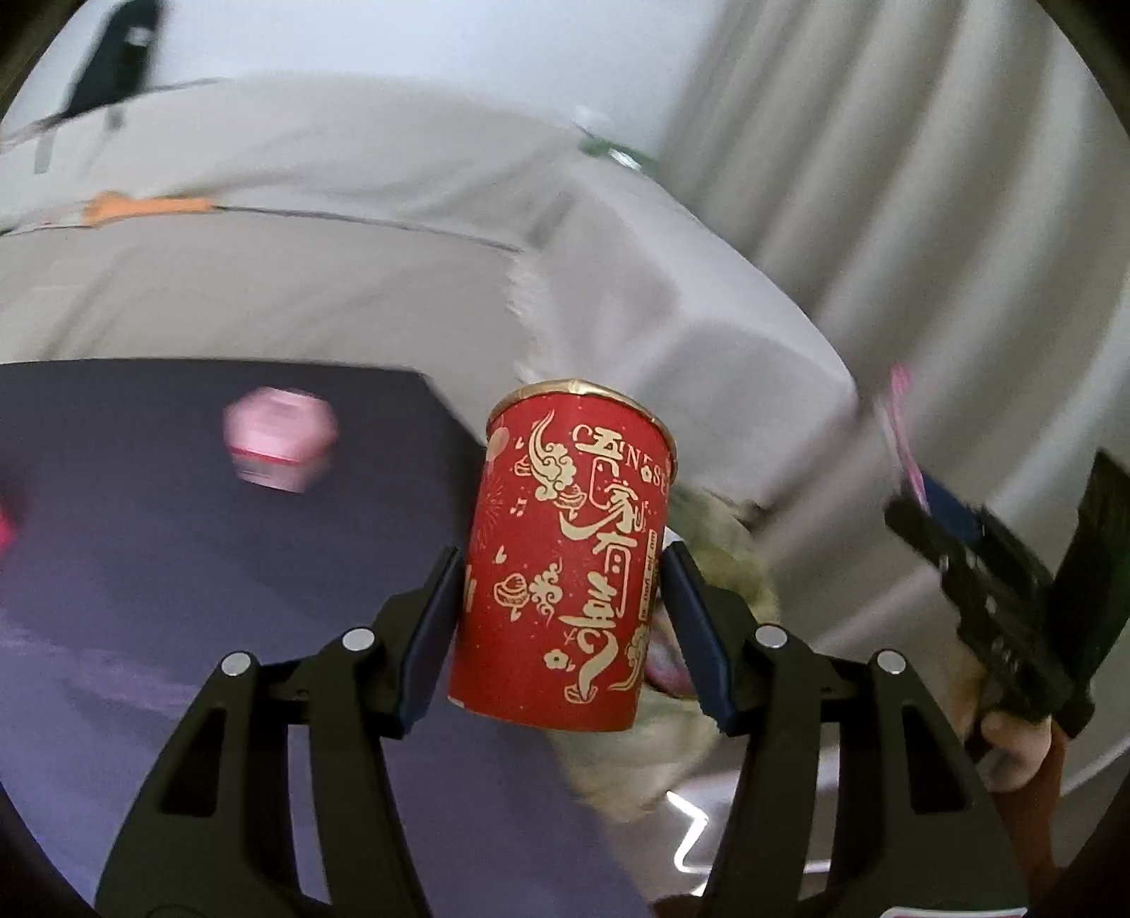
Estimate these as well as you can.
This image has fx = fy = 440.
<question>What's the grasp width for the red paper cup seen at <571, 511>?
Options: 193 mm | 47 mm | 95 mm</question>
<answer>47 mm</answer>
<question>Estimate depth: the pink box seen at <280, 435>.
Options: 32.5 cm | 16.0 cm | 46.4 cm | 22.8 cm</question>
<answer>22.8 cm</answer>
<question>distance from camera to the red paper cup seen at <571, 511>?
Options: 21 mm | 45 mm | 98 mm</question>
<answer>98 mm</answer>
